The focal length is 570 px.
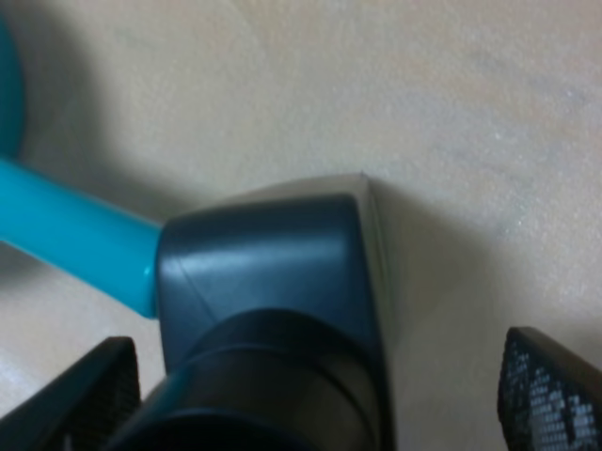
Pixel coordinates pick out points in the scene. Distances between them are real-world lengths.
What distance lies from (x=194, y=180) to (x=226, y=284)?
10.2 cm

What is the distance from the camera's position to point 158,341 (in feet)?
0.633

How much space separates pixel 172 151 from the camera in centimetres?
18.3

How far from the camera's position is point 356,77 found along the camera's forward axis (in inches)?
6.82

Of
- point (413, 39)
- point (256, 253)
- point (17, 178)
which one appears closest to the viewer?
point (256, 253)

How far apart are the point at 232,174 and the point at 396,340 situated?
0.074 metres

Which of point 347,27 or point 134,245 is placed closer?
point 134,245

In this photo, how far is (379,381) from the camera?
3.41 inches

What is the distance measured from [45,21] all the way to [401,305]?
144mm

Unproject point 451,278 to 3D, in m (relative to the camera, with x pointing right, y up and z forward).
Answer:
(0.046, -0.016, 0.177)

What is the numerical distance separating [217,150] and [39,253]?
8.1cm

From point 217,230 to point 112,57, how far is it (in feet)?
0.386

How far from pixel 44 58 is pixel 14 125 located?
0.92 inches

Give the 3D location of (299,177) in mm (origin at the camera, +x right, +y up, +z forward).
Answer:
(-1, 15, 179)

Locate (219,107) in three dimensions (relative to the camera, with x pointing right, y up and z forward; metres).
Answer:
(-0.026, 0.037, 0.180)

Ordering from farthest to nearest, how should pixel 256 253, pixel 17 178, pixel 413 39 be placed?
pixel 413 39 → pixel 17 178 → pixel 256 253

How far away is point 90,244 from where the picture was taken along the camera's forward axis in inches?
4.18

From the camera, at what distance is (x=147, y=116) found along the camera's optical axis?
0.600 ft

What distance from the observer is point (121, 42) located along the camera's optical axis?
18.1 cm

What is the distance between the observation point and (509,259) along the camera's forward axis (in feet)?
0.572

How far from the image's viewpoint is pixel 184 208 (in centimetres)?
18.5

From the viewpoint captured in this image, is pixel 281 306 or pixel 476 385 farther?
pixel 476 385

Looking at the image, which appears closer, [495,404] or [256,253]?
[256,253]
